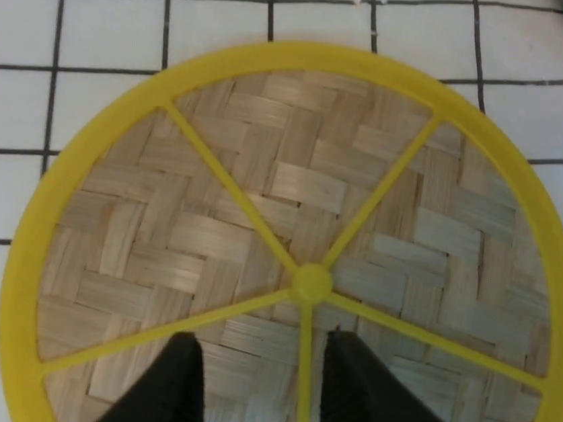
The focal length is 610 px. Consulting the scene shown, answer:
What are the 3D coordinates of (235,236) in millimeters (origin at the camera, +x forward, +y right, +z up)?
(217, -17, -9)

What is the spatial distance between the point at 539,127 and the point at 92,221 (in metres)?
0.197

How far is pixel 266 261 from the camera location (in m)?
0.213

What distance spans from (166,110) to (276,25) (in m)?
0.073

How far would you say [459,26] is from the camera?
0.954 ft

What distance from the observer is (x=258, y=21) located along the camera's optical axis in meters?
0.281

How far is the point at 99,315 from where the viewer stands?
211mm

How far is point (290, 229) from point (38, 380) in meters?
0.103

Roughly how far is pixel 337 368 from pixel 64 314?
0.463ft

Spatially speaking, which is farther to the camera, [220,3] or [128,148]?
[220,3]

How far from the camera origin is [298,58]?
0.261m

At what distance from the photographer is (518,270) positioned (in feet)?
0.780

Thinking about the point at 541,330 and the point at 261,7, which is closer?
the point at 541,330

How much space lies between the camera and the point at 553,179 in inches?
10.71

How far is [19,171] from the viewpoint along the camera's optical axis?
0.248m

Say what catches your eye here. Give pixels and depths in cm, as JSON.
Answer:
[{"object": "lid", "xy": [235, 197], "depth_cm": 22.1}]

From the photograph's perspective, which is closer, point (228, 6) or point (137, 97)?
point (137, 97)

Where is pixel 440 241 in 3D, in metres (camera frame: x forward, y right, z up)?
(0.231, 0.060, -0.012)
